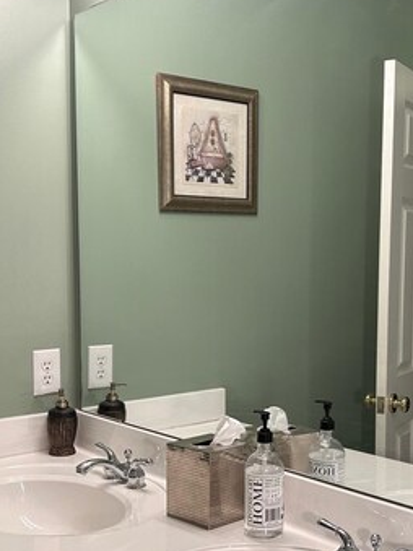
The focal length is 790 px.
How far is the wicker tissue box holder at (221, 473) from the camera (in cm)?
153.0
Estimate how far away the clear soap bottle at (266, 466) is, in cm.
144.0
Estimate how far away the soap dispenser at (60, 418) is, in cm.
205.7
